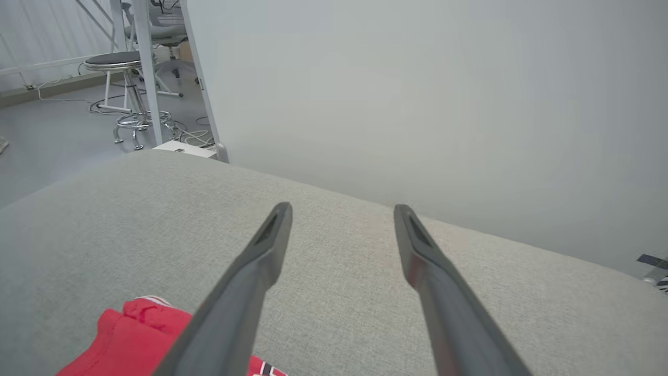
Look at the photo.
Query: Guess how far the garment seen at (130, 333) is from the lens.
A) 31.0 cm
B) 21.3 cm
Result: B
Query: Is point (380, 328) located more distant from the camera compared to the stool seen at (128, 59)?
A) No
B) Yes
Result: A
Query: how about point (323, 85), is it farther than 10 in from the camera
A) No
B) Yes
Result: B
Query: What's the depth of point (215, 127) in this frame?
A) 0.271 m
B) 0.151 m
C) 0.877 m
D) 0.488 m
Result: C
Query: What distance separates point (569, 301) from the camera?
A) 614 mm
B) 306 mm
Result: B
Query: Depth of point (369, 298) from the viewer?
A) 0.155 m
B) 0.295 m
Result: B
